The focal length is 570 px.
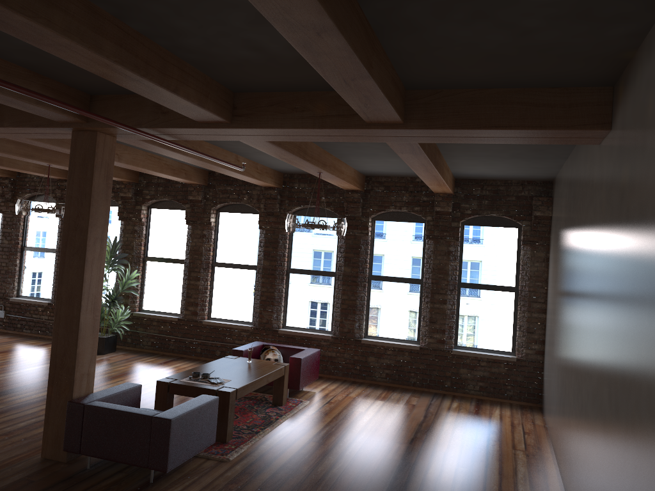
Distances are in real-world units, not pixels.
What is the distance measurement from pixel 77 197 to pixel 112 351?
222 inches

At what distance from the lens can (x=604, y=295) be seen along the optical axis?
3866 millimetres

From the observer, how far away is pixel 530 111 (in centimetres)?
409

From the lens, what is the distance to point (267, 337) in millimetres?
9797

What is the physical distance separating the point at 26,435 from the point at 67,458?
0.95 m

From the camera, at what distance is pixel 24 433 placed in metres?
5.87

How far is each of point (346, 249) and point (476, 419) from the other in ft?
11.0

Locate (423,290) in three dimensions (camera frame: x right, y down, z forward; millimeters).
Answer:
(1546, 1152, 9158)

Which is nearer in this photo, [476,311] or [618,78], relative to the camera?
[618,78]

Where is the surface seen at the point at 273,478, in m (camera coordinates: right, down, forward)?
(-0.49, 2.37, 5.17)

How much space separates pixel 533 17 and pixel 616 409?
227 cm

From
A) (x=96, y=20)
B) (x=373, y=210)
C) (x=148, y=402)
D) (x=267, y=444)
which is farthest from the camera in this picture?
(x=373, y=210)

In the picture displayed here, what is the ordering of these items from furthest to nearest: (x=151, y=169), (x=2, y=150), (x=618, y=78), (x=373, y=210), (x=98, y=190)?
(x=373, y=210)
(x=151, y=169)
(x=2, y=150)
(x=98, y=190)
(x=618, y=78)

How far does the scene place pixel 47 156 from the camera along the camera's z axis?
857cm

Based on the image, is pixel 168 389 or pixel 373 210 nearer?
pixel 168 389

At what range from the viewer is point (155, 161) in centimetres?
873

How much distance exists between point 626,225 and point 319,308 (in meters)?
6.88

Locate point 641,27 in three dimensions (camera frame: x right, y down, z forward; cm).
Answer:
(164, -100, 296)

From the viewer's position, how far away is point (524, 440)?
679 cm

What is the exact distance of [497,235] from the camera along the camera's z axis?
899cm

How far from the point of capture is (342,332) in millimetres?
9419

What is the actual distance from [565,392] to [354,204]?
4538 millimetres
